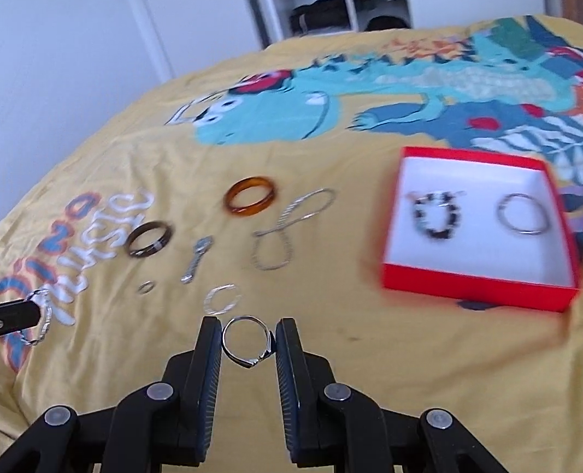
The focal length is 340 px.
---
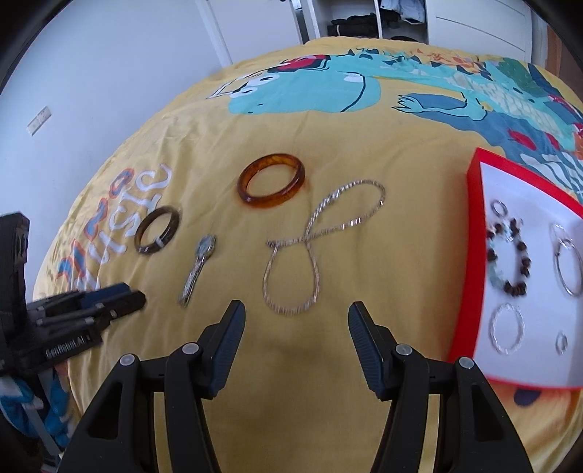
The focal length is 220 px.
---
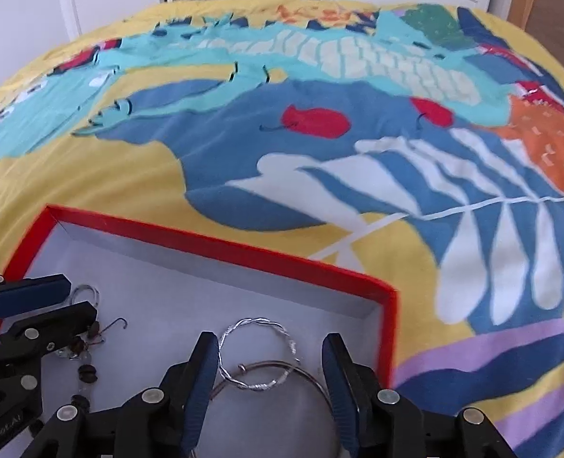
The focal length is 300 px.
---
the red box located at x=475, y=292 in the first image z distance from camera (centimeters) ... 27.1
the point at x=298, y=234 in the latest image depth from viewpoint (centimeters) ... 16.4
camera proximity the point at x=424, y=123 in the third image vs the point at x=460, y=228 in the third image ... point at x=460, y=228 in the third image
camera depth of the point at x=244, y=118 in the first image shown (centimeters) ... 69.8
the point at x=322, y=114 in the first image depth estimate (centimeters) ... 63.0
